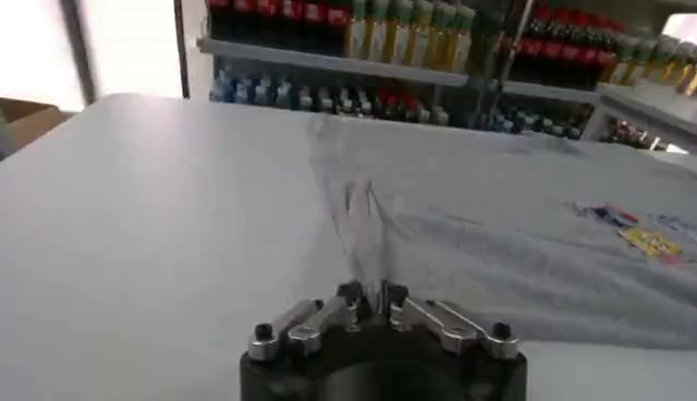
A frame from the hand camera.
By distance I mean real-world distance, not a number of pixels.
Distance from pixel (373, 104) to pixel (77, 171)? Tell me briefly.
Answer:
Close to 110.2 cm.
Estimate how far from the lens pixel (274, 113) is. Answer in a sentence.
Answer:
Pixel (274, 113) sits about 47.6 cm away.
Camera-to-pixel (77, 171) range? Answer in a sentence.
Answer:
It's roughly 30.3 cm from the lens.
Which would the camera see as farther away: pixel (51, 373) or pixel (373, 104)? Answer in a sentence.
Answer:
Pixel (373, 104) is the farther one.
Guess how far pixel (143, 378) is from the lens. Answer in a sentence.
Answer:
It's roughly 16.9 cm from the lens.
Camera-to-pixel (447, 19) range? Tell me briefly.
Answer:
115.6 cm.
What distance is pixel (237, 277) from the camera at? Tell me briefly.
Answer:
Looks like 23.1 cm.
